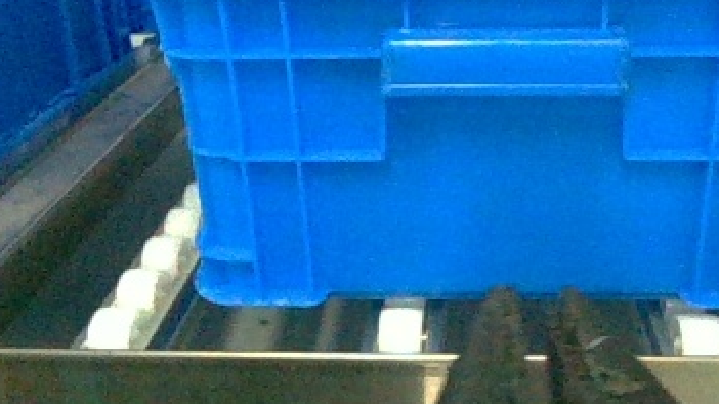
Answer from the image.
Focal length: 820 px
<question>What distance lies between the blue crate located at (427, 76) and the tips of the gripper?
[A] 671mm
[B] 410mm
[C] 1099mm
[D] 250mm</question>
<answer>D</answer>
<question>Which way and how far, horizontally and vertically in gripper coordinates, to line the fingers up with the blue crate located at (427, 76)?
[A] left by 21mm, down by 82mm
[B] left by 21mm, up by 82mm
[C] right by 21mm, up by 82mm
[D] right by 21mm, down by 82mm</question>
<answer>A</answer>
